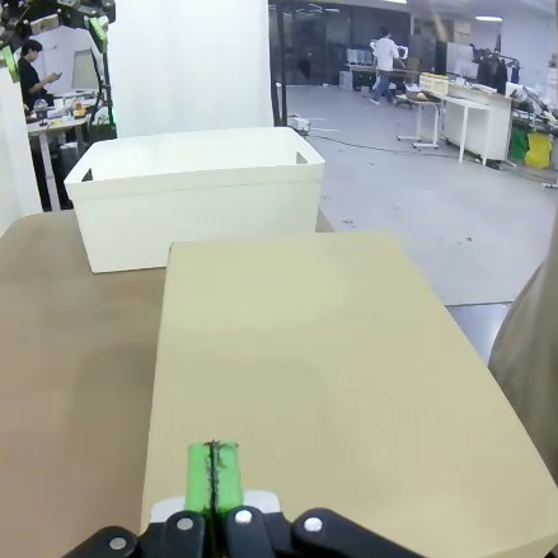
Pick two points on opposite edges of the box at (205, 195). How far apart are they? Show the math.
True size ≈ 33.2 cm
Endpoints: (75, 210), (320, 183)
Size in the image = √((320 - 75)² + (210 - 183)²) = 246 px
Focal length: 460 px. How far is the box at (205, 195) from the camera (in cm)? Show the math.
Depth = focal length × true size / size in the image = 460 × 33.2 / 246 = 62.1 cm
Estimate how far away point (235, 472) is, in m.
0.12
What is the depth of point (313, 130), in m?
4.59
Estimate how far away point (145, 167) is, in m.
0.77
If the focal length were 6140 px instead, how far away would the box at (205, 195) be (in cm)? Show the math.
Depth = focal length × true size / size in the image = 6140 × 33.2 / 246 = 828.7 cm
